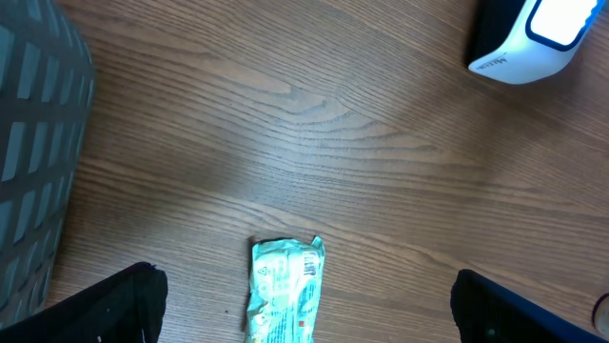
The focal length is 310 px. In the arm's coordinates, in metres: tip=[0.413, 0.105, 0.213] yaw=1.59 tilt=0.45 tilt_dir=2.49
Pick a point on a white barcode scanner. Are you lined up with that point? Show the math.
White barcode scanner: at (531, 30)
Spot straight below the gripper: (240, 183)
Error right in the picture ~ 0.274 m
Error up in the picture ~ 0.152 m
Picture right, in the arm's axes = (cos(yaw), sin(yaw)) = (cos(1.59), sin(1.59)) = (-0.019, 1.000)
Picture up, in the arm's axes = (-sin(yaw), cos(yaw)) = (-1.000, -0.019)
Move = error right * picture right + error up * picture up = 0.274 * (-0.019, 1.000) + 0.152 * (-1.000, -0.019) = (-0.157, 0.271) m
New position = tip + move = (0.413, 0.105) + (-0.157, 0.271) = (0.256, 0.376) m
Length of the move = sqrt((-0.157)**2 + 0.271**2) = 0.313 m
Lined up (within 0.02 m)? 0.313 >= 0.02, so no
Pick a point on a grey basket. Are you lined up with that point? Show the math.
Grey basket: at (48, 74)
Spot straight below the gripper: (240, 183)
Error right in the picture ~ -0.103 m
Error up in the picture ~ 0.074 m
Picture right, in the arm's axes = (cos(yaw), sin(yaw)) = (cos(1.59), sin(1.59)) = (-0.019, 1.000)
Picture up, in the arm's axes = (-sin(yaw), cos(yaw)) = (-1.000, -0.019)
Move = error right * picture right + error up * picture up = -0.103 * (-0.019, 1.000) + 0.074 * (-1.000, -0.019) = (-0.072, -0.104) m
New position = tip + move = (0.413, 0.105) + (-0.072, -0.104) = (0.341, 0.001) m
Length of the move = sqrt((-0.072)**2 + (-0.104)**2) = 0.126 m
Lined up (within 0.02 m)? 0.126 >= 0.02, so no
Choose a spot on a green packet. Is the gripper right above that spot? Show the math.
Green packet: at (286, 275)
Spot straight below the gripper: (240, 183)
Error right in the picture ~ 0.041 m
Error up in the picture ~ -0.090 m
Picture right, in the arm's axes = (cos(yaw), sin(yaw)) = (cos(1.59), sin(1.59)) = (-0.019, 1.000)
Picture up, in the arm's axes = (-sin(yaw), cos(yaw)) = (-1.000, -0.019)
Move = error right * picture right + error up * picture up = 0.041 * (-0.019, 1.000) + (-0.090) * (-1.000, -0.019) = (0.089, 0.043) m
New position = tip + move = (0.413, 0.105) + (0.089, 0.043) = (0.502, 0.148) m
Length of the move = sqrt(0.089**2 + 0.043**2) = 0.099 m
Lined up (within 0.02 m)? 0.099 >= 0.02, so no
